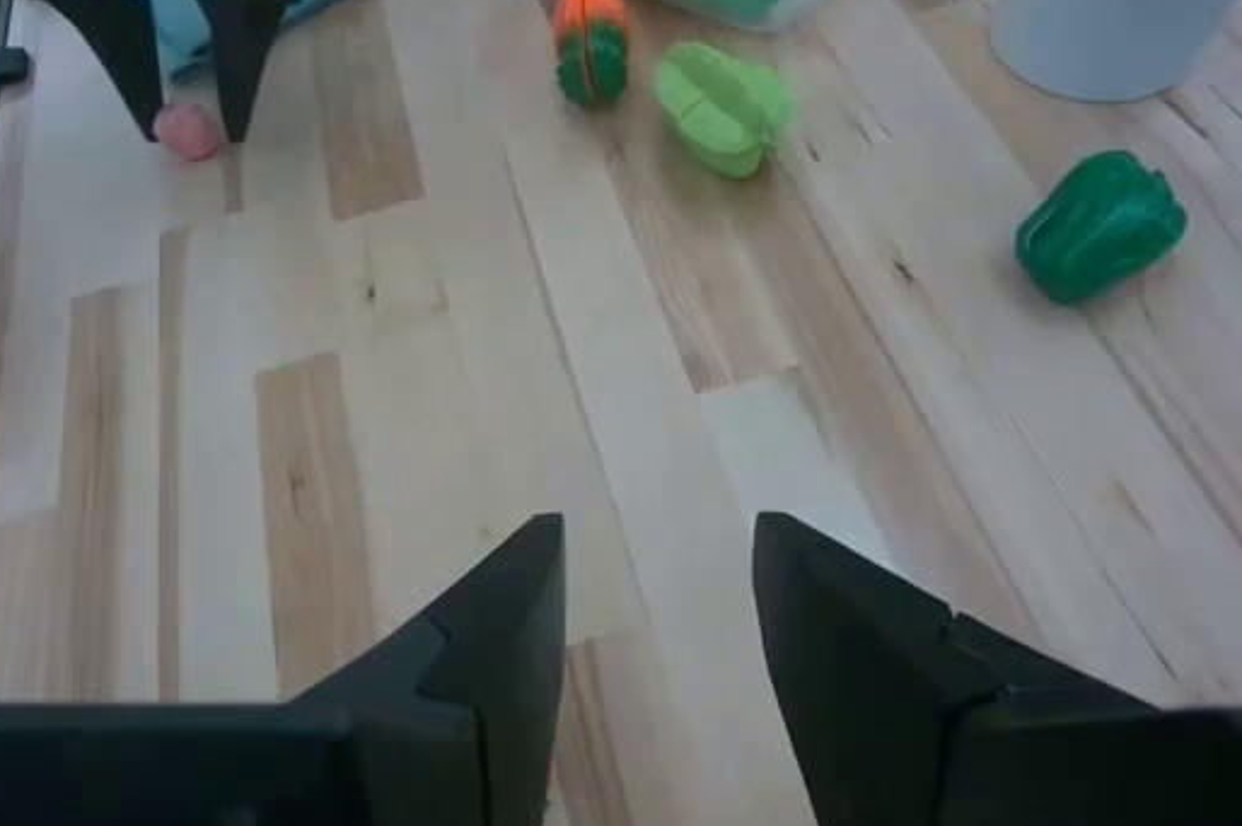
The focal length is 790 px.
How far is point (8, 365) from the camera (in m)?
0.360
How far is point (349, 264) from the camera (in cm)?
36.7
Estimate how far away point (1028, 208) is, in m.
0.341
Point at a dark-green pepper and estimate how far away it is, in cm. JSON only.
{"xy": [1107, 223], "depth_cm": 28.8}
